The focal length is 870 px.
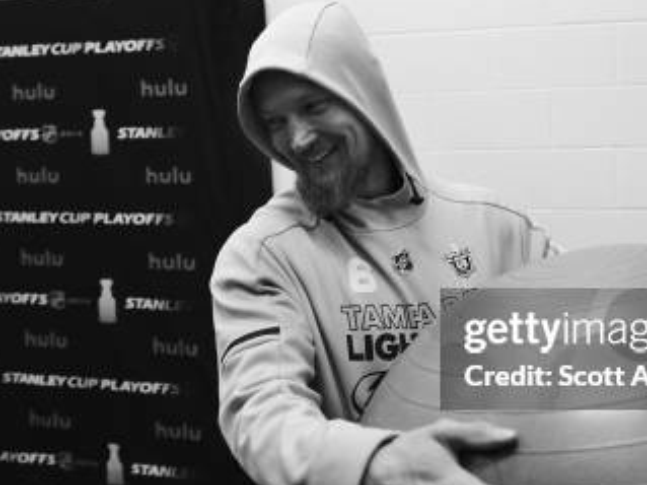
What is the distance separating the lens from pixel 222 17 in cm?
219

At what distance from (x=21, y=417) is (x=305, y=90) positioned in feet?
5.80

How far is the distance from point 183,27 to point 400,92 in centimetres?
58

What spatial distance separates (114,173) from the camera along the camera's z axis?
235cm

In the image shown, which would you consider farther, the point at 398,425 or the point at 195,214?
the point at 195,214

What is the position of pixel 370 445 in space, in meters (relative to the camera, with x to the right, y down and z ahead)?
(0.04, 0.19, 0.84)

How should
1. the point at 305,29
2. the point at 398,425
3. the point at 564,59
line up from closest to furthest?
the point at 398,425 → the point at 305,29 → the point at 564,59

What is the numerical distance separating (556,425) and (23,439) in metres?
2.09

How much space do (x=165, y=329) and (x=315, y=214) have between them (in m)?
1.28

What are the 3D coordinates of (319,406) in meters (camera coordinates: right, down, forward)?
(0.00, 0.20, 1.06)

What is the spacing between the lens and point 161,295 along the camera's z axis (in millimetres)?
2343

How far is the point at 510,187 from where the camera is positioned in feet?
7.17

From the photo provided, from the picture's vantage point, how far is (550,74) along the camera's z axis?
6.95 feet

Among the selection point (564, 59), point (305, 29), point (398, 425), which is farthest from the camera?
point (564, 59)

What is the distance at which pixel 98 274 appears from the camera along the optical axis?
94.6 inches

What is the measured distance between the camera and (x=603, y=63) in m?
2.08

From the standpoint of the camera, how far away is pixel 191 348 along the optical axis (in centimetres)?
234

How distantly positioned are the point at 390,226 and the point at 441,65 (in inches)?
43.2

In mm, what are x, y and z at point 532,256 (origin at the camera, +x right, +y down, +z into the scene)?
(311, 21, 1301)

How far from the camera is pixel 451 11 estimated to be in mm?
2162

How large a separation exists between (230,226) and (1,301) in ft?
2.48

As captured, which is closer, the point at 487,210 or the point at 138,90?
the point at 487,210

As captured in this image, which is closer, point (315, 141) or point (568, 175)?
point (315, 141)
